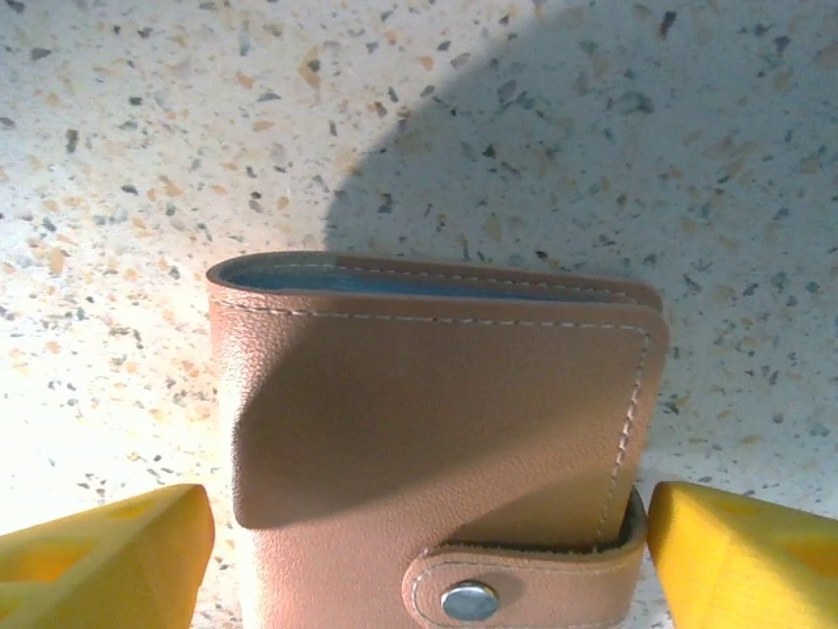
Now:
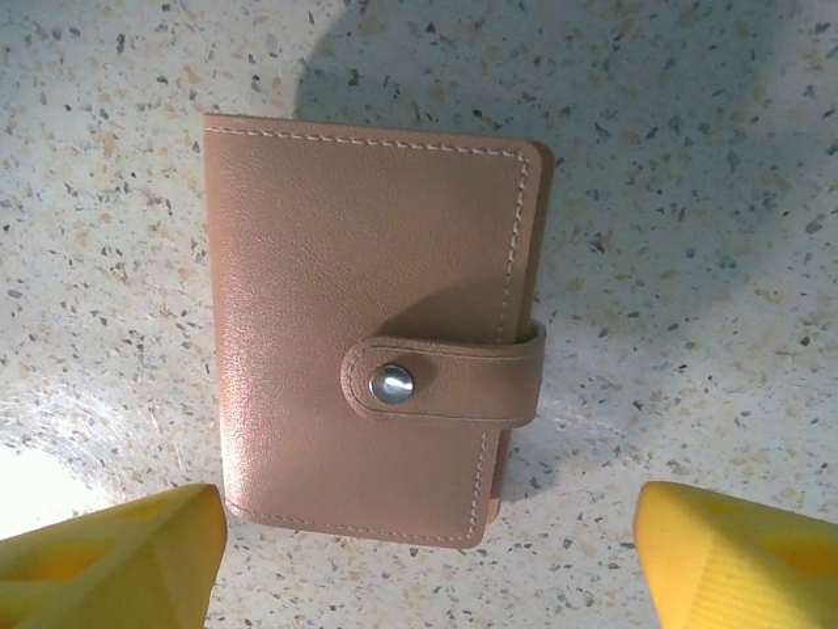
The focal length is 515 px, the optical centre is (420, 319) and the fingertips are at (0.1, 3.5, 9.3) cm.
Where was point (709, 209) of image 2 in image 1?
[806, 373]
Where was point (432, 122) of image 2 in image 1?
[484, 261]
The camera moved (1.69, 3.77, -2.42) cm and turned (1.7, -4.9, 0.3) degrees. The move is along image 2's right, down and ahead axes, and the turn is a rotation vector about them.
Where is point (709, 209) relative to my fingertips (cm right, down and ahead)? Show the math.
In image 1: (806, 373)
Lens distortion: small
Without the rotation = (806, 373) rotated by (-1.7, 4.9, -0.3) degrees = (882, 391)
Shift in y = 391 − 209 = 182 px
Pixels from centre = 391 − 319 = 72 px
Depth = (focal length × move down − pixels from centre × move ahead) / shift = (515 × 3.77 − 72 × (-2.42)) / 182 = (1941.55 − (-174.24)) / 182 = 2115.79 / 182 = 11.6 cm
Right of the camera = (x − centre x) × depth / focal length = (709 − 420) × 11.6 / 515 = 6.5 cm
Down from the camera = (y − centre y) × depth / focal length = (209 − 319) × 11.6 / 515 = -2.5 cm
Offset = (right, down, depth) − fingertips = (6.5, -2.5, 11.6) − (0.1, 3.5, 9.3) = (6.4, -6.0, 2.3) cm
Between the fingers? no
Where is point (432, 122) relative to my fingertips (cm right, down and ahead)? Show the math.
In image 1: (484, 261)
Lens distortion: small
Without the rotation = (484, 261) rotated by (-1.7, 4.9, -0.3) degrees = (529, 275)
Shift in y = 275 − 122 = 153 px
Pixels from centre = 275 − 319 = -44 px
Depth = (focal length × move down − pixels from centre × move ahead) / shift = (515 × 3.77 − (-44) × (-2.42)) / 153 = (1941.55 − 106.48) / 153 = 1835.07 / 153 = 12.0 cm
Right of the camera = (x − centre x) × depth / focal length = (432 − 420) × 12.0 / 515 = 0.3 cm
Down from the camera = (y − centre y) × depth / focal length = (122 − 319) × 12.0 / 515 = -4.6 cm
Offset = (right, down, depth) − fingertips = (0.3, -4.6, 12.0) − (0.1, 3.5, 9.3) = (0.2, -8.1, 2.7) cm
Between the fingers? no
